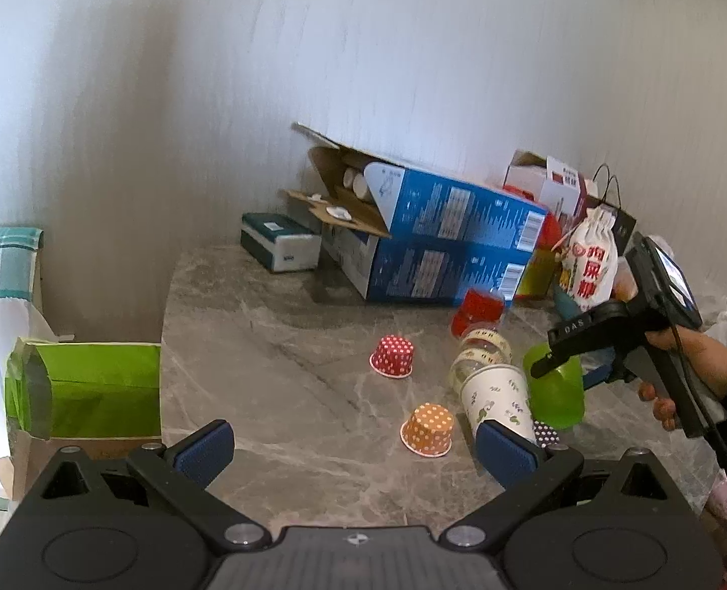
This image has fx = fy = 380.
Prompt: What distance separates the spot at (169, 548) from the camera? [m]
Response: ~0.044 m.

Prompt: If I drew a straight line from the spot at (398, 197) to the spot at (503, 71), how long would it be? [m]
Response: ~0.566 m.

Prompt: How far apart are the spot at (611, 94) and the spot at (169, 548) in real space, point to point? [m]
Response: ~1.399 m.

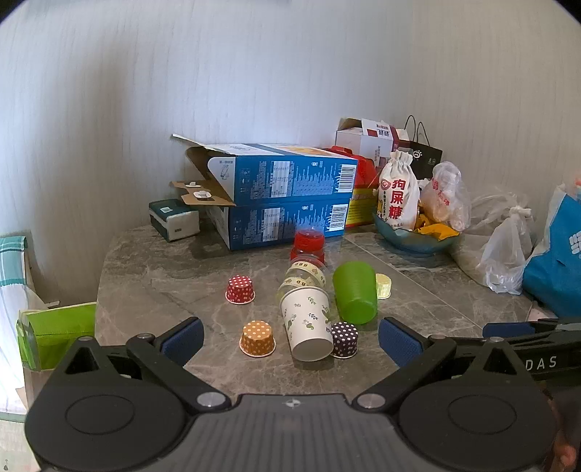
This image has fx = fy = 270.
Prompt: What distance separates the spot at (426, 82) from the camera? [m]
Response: ~0.853 m.

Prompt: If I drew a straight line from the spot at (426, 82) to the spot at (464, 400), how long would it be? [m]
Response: ~1.230 m.

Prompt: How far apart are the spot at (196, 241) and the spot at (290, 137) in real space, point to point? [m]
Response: ~0.446 m.

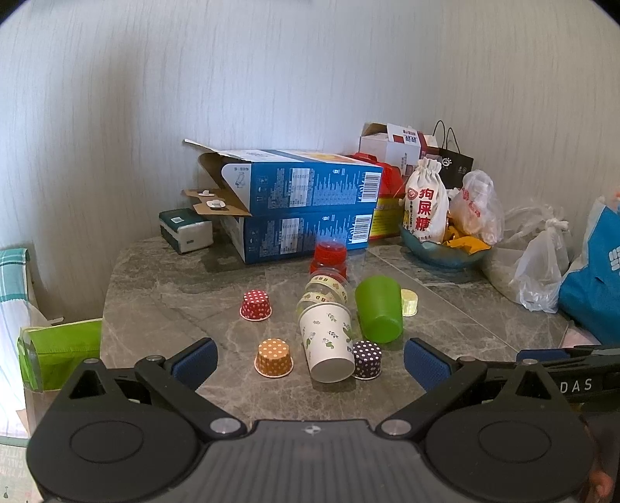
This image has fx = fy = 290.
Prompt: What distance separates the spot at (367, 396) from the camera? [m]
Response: ~0.316 m.

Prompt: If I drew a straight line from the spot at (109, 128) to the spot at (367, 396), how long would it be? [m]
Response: ~0.747 m.

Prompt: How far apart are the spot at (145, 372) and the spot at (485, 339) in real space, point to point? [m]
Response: ~0.492 m.

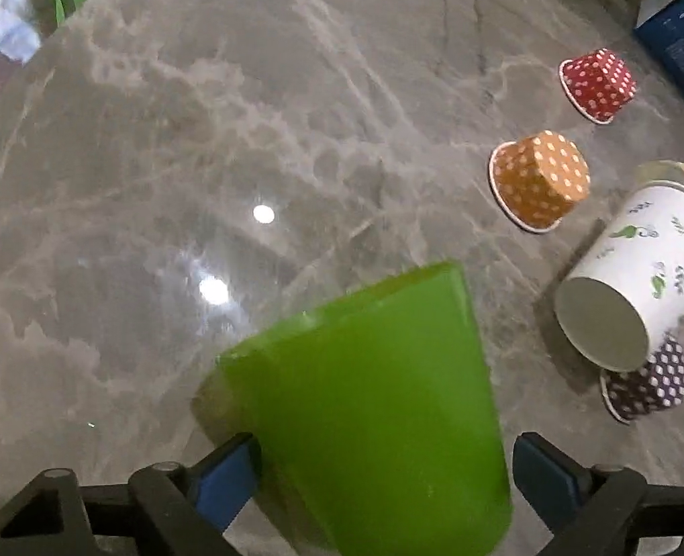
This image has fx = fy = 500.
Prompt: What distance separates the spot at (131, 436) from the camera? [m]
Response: ~0.145 m.

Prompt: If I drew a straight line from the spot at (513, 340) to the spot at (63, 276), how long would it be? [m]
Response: ~0.181 m.

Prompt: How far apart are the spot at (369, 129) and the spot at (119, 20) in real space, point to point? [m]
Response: ~0.122 m.

